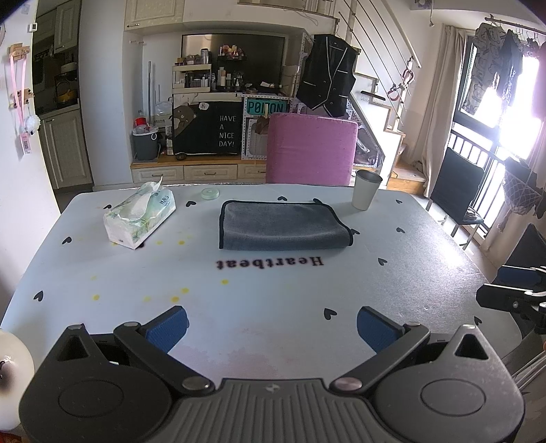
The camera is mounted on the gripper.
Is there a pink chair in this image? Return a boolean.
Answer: true
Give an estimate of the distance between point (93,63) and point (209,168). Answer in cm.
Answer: roughly 146.6 cm
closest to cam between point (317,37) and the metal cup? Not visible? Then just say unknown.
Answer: the metal cup
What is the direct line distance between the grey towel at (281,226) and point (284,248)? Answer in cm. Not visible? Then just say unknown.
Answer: roughly 7.2 cm
